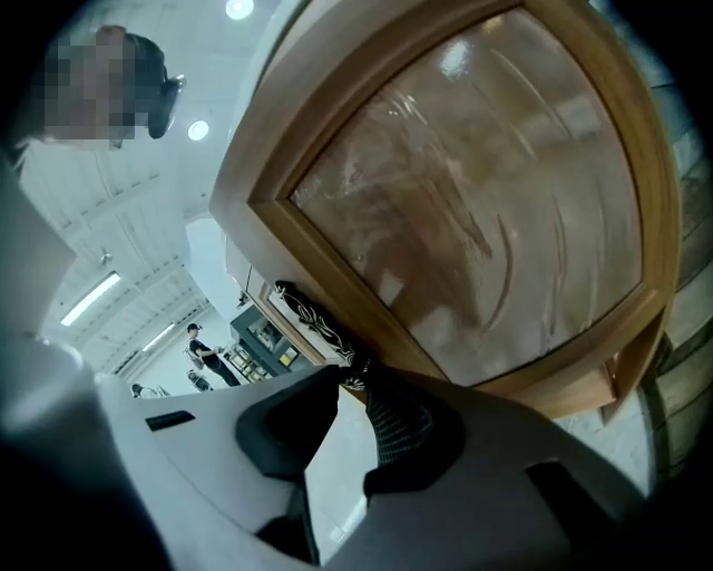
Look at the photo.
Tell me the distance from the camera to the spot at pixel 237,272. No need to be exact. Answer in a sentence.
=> The estimated depth of the spot at pixel 237,272 from the camera is 0.32 meters.
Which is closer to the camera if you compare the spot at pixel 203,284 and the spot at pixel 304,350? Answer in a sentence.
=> Of the spot at pixel 203,284 and the spot at pixel 304,350, the lower depth value goes to the spot at pixel 304,350.
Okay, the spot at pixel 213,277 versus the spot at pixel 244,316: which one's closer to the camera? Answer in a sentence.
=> Between the spot at pixel 213,277 and the spot at pixel 244,316, the one more in the foreground is the spot at pixel 244,316.
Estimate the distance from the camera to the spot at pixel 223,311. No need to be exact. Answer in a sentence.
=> The range from the camera to the spot at pixel 223,311 is 2.44 meters.
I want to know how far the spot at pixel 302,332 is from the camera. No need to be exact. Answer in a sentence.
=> In this image, the depth of the spot at pixel 302,332 is roughly 0.32 meters.
